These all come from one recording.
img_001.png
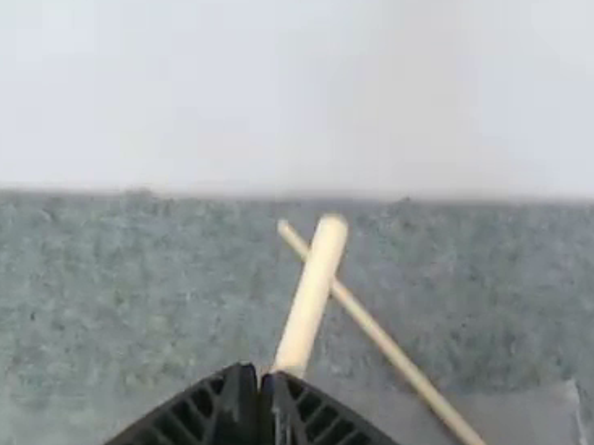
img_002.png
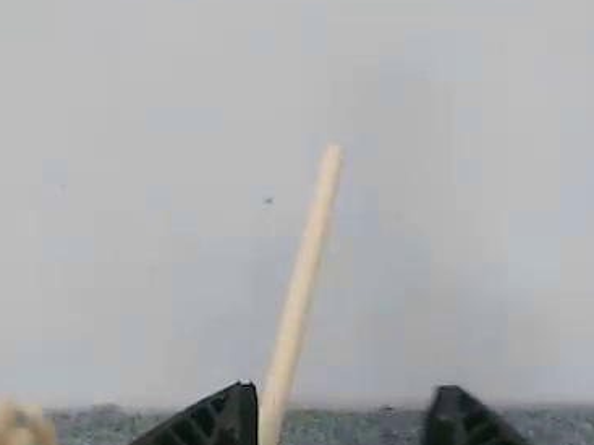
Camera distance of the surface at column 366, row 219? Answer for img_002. ~32.3cm.
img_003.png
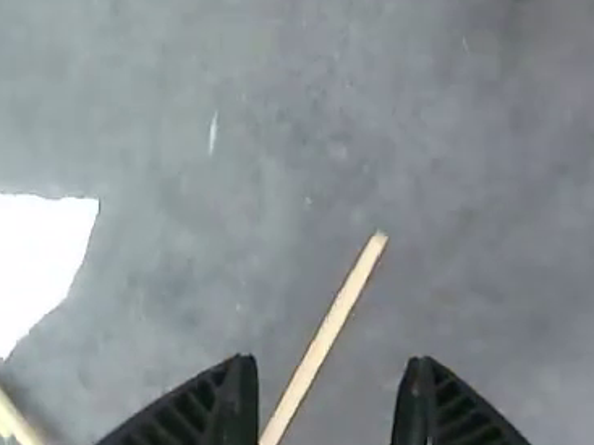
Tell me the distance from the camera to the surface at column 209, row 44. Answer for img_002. ~26.8cm.
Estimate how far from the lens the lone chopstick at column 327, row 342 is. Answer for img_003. ~23.8cm.
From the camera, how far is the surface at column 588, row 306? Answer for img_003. ~23.8cm.
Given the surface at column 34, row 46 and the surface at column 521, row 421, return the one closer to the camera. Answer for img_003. The surface at column 34, row 46.
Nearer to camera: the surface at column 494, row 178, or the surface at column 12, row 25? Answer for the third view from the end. The surface at column 12, row 25.
